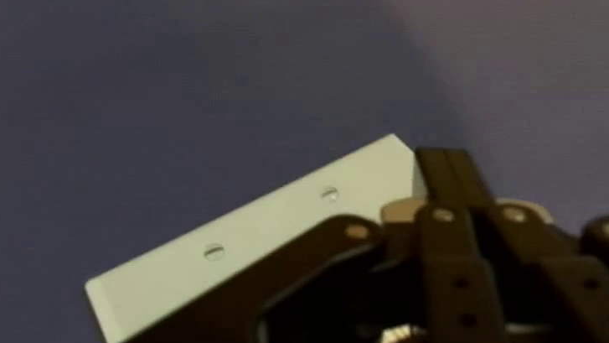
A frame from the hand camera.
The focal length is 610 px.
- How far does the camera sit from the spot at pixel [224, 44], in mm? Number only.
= 291
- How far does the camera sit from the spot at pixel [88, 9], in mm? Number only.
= 313
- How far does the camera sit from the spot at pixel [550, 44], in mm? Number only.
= 294
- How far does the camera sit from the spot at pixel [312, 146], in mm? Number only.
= 244
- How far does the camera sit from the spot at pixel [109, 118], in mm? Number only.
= 255
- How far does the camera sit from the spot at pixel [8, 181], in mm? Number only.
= 232
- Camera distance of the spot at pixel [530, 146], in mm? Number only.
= 248
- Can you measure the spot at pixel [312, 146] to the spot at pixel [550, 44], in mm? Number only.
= 139
